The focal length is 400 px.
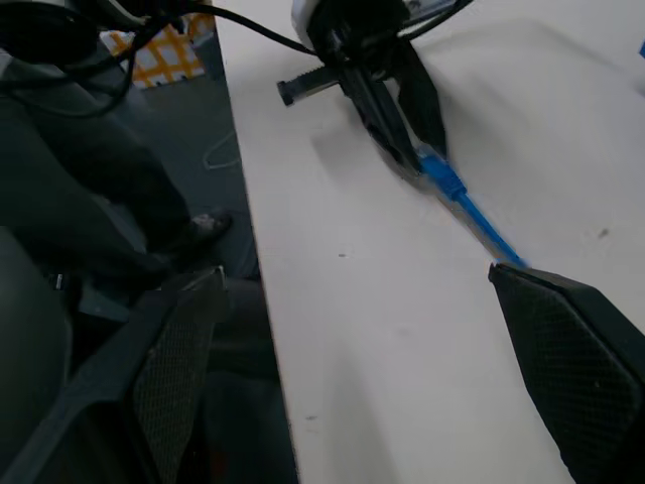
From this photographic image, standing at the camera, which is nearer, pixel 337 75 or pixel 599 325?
pixel 599 325

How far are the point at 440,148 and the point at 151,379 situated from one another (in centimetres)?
20.1

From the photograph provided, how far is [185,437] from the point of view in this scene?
0.234 ft

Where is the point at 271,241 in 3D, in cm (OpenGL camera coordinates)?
(-2.8, 0.0, -23.3)

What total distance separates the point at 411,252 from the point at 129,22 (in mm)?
238

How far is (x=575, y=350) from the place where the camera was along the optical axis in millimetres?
68

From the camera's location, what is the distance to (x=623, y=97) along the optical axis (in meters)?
0.220

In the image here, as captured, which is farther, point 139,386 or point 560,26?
point 560,26

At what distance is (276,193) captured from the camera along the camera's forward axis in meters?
0.253

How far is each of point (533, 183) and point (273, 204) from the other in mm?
147

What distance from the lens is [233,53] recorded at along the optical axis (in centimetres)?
36.6

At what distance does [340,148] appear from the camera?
256 millimetres

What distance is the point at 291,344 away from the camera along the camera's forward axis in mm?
192

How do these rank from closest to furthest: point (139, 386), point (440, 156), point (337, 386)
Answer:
point (139, 386) → point (337, 386) → point (440, 156)

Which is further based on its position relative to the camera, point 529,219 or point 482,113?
point 482,113

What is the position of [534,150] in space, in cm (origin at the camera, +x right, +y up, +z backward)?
(11.8, 4.9, -21.5)

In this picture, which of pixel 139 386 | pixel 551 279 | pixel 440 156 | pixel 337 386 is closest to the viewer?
pixel 139 386

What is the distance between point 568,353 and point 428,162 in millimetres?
161

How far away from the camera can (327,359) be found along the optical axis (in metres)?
0.184

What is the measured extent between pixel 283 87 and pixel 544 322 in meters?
0.212

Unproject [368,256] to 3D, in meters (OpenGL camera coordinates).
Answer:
(0.026, -0.008, -0.209)

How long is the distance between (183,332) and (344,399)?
0.379 feet

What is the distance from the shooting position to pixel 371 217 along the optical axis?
0.725 ft
